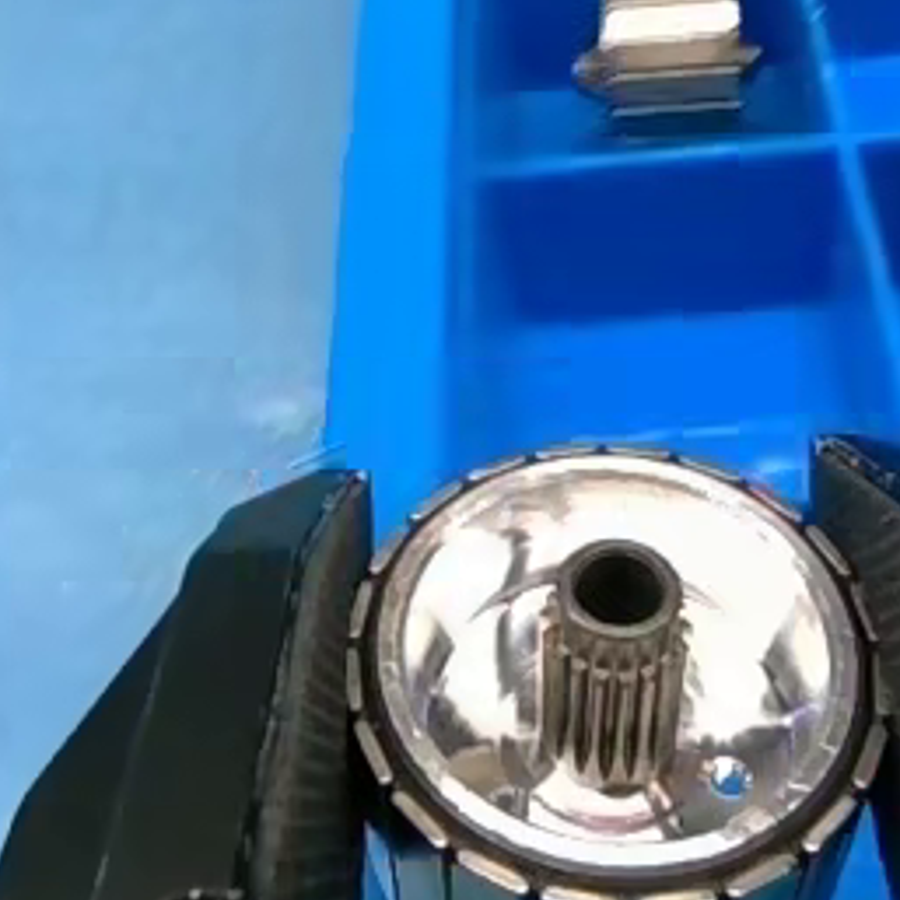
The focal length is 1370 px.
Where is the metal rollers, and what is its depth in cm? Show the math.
Position in the image: (618, 726)
Edge pixels: (358, 738), (884, 738)
Size in the image = 884 − 358 = 526 px
True size ≈ 3.3 cm
Depth = focal length × true size / size in the image = 1370 × 3.3 / 526 = 8.6 cm
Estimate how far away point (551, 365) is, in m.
0.211
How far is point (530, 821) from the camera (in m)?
0.084
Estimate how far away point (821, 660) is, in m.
0.088
